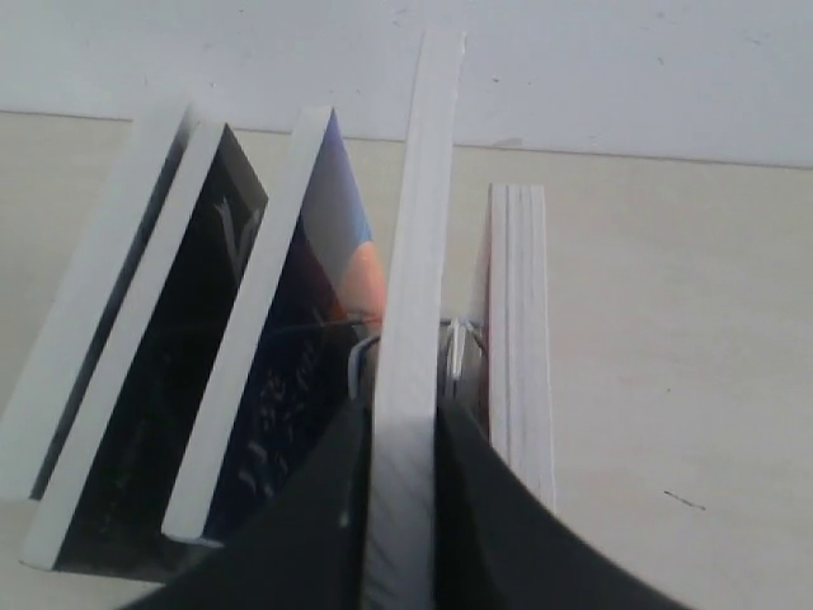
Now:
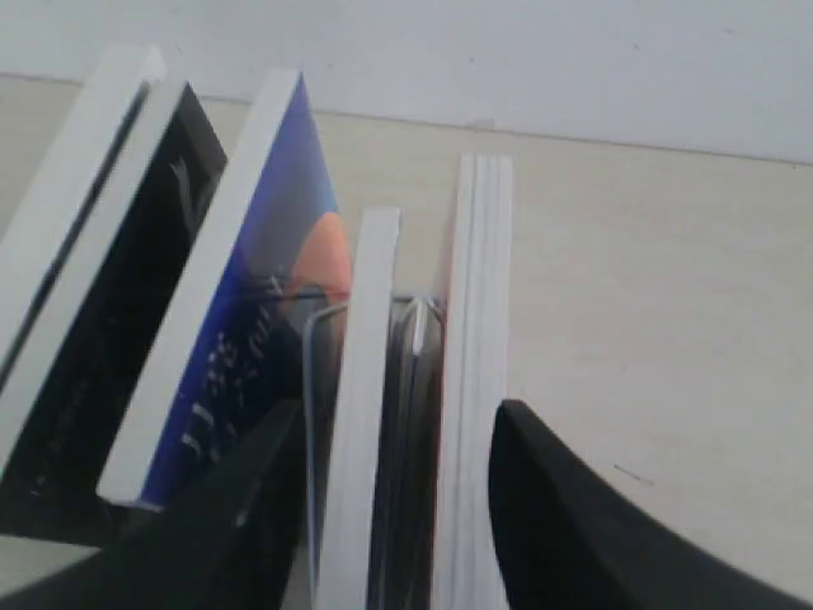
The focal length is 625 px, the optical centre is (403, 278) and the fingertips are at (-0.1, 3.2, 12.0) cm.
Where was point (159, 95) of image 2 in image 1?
[199, 138]
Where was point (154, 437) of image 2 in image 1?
[213, 473]
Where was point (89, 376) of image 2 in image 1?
[148, 415]
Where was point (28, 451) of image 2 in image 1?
[95, 491]
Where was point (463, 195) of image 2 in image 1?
[497, 221]
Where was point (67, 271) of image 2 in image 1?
[124, 311]
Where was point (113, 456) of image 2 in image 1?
[175, 493]
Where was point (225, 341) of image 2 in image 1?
[274, 375]
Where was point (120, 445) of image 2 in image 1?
[181, 481]
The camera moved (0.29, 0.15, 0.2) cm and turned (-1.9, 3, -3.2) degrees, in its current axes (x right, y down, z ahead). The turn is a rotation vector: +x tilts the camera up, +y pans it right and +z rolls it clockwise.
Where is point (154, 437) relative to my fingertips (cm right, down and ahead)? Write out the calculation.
Match in image 1: (213, 473)
Lens distortion: small
With the camera's turn undone = (213, 473) rotated by (1.9, -3, 3.2) degrees = (168, 442)
Parallax in x = 168 - 154 = 14 px
Pixels from centre = 168 - 403 = -235 px
Depth = (focal length * move right - pixels from centre * move ahead) / parallax = (625 * 0.29 - (-235) * 0.2) / 14 = (181.25 - (-47)) / 14 = 228.25 / 14 = 16.3 cm
Right of the camera = (x - centre x) * depth / focal length = (154 - 403) * 16.3 / 625 = -6.5 cm
Down from the camera = (y - centre y) * depth / focal length = (437 - 278) * 16.3 / 625 = 4.1 cm
Offset = (right, down, depth) - fingertips = (-6.5, 4.1, 16.3) - (-0.1, 3.2, 12.0) = (-6.4, 0.9, 4.3) cm
Between the fingers? no
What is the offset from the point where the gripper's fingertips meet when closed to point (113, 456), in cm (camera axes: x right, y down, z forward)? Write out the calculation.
Match in image 1: (175, 493)
Lens distortion: small
With the camera's turn undone = (175, 493) rotated by (1.9, -3, 3.2) degrees = (129, 460)
Parallax in x = 129 - 113 = 16 px
Pixels from centre = 129 - 403 = -274 px
Depth = (focal length * move right - pixels from centre * move ahead) / parallax = (625 * 0.29 - (-274) * 0.2) / 16 = (181.25 - (-54.8)) / 16 = 236.05 / 16 = 14.8 cm
Right of the camera = (x - centre x) * depth / focal length = (113 - 403) * 14.8 / 625 = -6.9 cm
Down from the camera = (y - centre y) * depth / focal length = (456 - 278) * 14.8 / 625 = 4.2 cm
Offset = (right, down, depth) - fingertips = (-6.9, 4.2, 14.8) - (-0.1, 3.2, 12.0) = (-6.8, 1.0, 2.8) cm
Between the fingers? no
